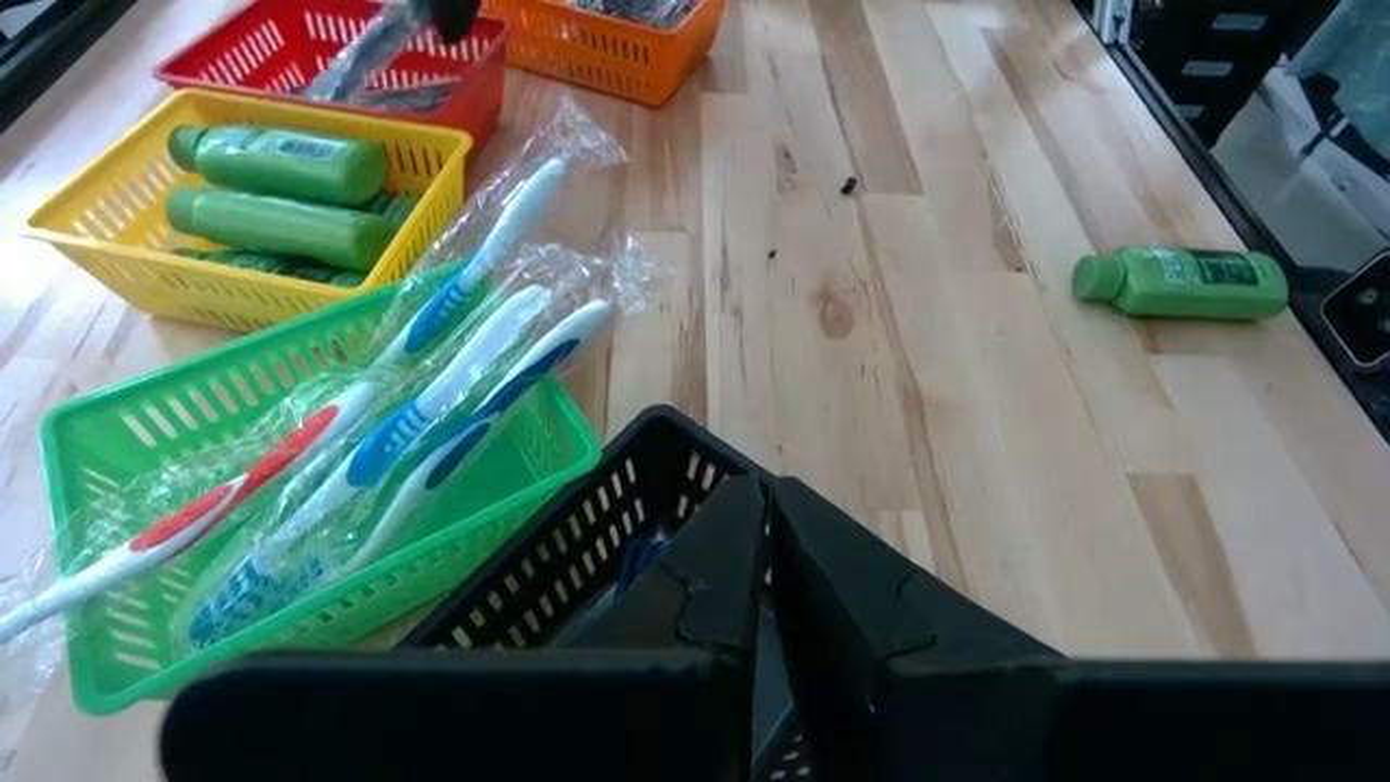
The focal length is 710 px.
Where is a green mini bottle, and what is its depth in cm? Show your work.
Position in the image: (263, 224)
Opposite edges: (273, 253), (283, 201)
Size in the image = sqrt((283 - 273)**2 + (253 - 201)**2) = 53 px
True size ~ 2.4 cm
Depth = focal length * true size / size in the image = 710 * 2.4 / 53 = 32.2 cm
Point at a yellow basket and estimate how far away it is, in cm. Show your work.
Position in the image: (98, 220)
Opposite edges: (65, 185), (430, 242)
Size in the image = sqrt((430 - 65)**2 + (242 - 185)**2) = 369 px
True size ~ 15.9 cm
Depth = focal length * true size / size in the image = 710 * 15.9 / 369 = 30.6 cm
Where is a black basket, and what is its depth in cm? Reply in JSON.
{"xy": [667, 459], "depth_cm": 25.6}
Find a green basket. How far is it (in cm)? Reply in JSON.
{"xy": [146, 422], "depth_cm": 26.6}
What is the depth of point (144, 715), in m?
0.233
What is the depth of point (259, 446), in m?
0.243
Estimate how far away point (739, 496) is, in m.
0.097
